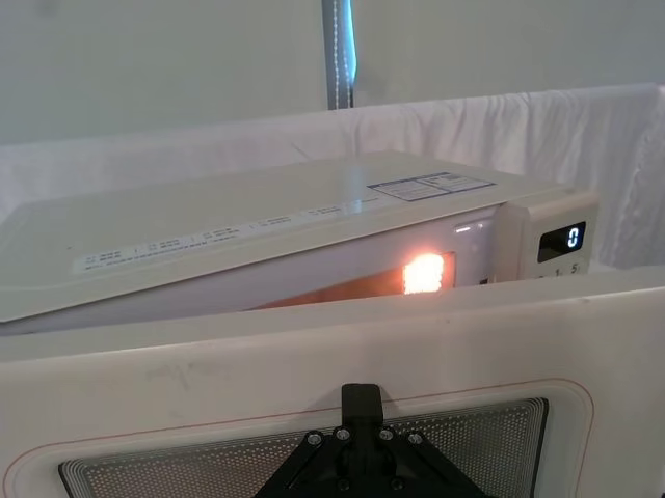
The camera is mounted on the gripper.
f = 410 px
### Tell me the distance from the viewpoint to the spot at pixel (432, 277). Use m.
0.294

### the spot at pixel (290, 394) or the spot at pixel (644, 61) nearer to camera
spot at pixel (290, 394)

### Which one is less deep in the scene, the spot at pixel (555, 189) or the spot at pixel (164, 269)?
spot at pixel (164, 269)

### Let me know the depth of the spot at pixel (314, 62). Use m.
0.792

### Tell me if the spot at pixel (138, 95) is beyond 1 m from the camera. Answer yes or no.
No

